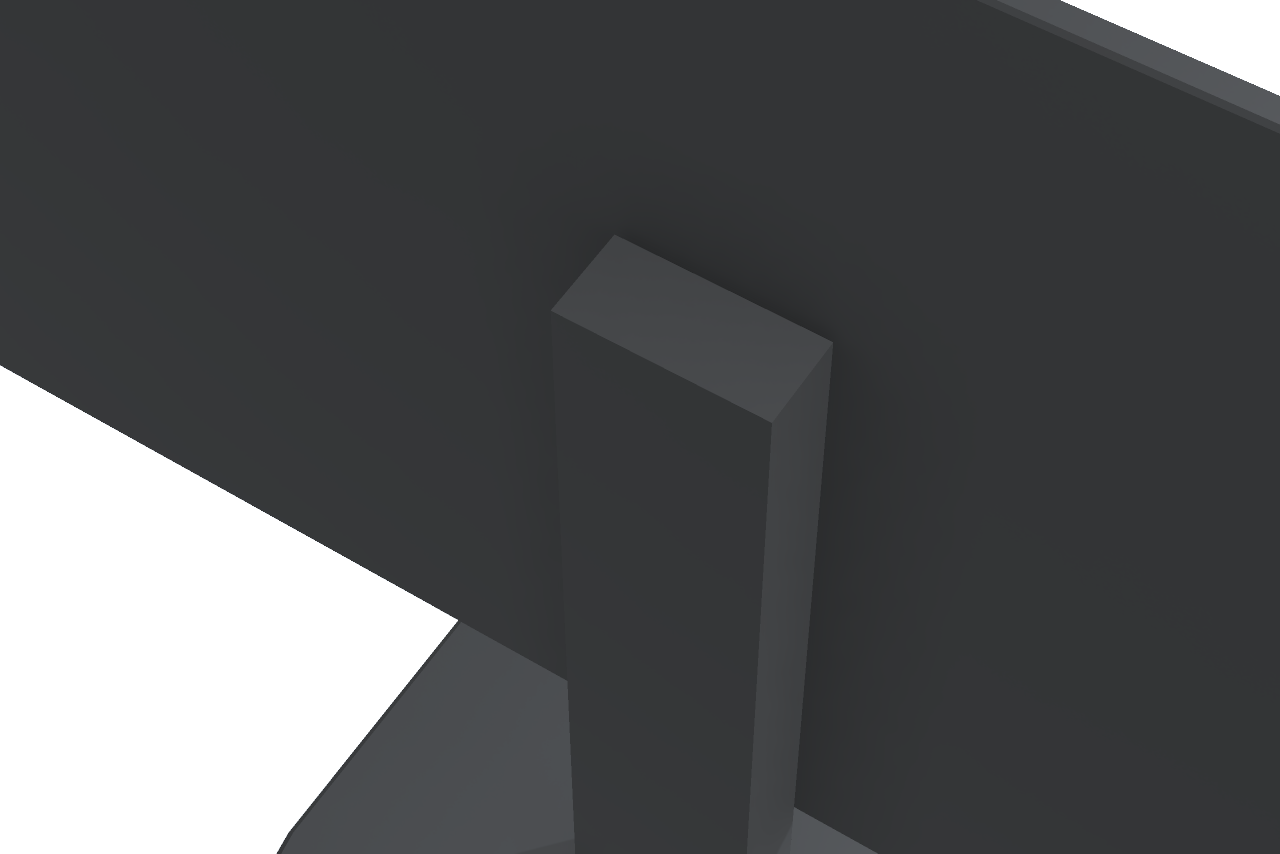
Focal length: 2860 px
How far is point (x=618, y=667) to point (x=1094, y=441)?
[A] 25.1 centimeters [B] 11.9 centimeters [C] 17.3 centimeters
[C] 17.3 centimeters
How far is point (x=1009, y=653) to point (x=801, y=277)?
[A] 11.4 centimeters [B] 6.4 centimeters
[A] 11.4 centimeters
How far is point (x=1126, y=782) to point (x=1050, y=130)?
[A] 8.6 centimeters [B] 5.6 centimeters [C] 13.2 centimeters [D] 20.4 centimeters
[D] 20.4 centimeters
